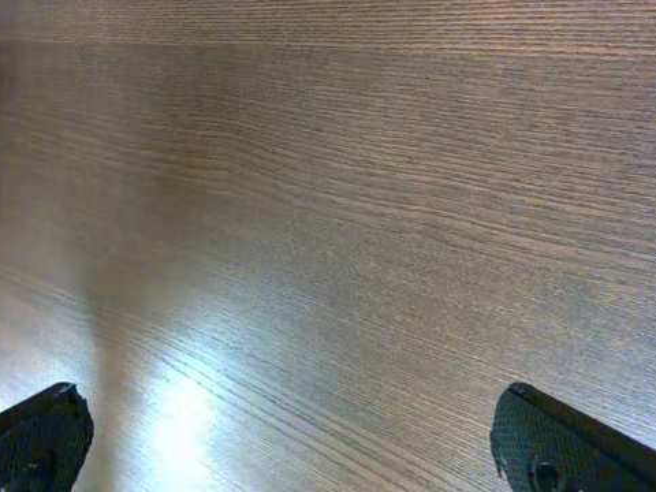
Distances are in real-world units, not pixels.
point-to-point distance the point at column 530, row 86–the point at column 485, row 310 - 12.2 centimeters.
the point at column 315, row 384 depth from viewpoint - 31.4 centimeters.
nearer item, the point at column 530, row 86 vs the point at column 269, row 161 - The point at column 530, row 86.
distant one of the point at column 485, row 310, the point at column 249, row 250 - The point at column 249, row 250.
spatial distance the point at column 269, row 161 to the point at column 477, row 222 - 14.3 centimeters.
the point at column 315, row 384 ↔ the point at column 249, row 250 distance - 10.7 centimeters.
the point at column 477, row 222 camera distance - 25.5 centimeters.
